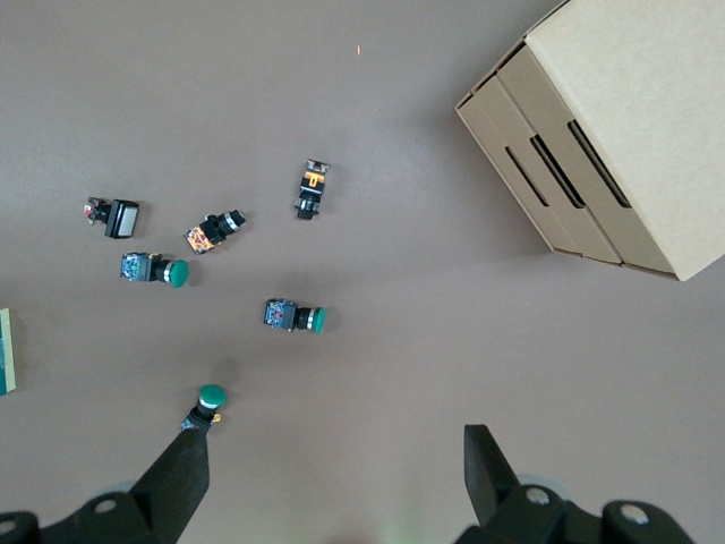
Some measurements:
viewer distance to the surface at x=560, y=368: 25.3 in.
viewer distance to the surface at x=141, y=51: 22.1 in.
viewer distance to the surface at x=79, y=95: 22.4 in.
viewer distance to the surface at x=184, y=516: 5.1 in.
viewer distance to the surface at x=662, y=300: 24.7 in.
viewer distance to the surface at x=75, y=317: 24.2 in.
